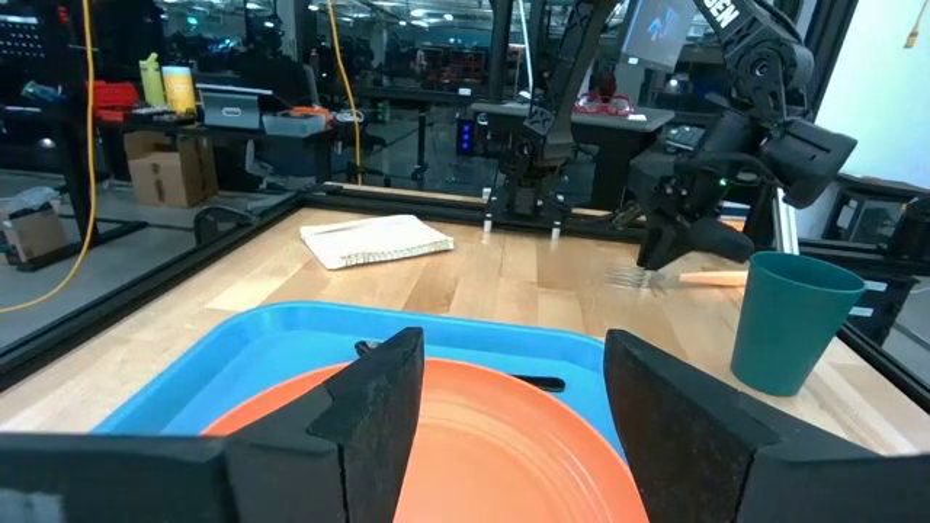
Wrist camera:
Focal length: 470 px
Would turning the camera to the right make the tray at 282,340 drift toward the edge of the frame?
yes
Which half, top or bottom, does the cup at 805,291 occupy after the frame is given a three-quarter turn clockwise?
top
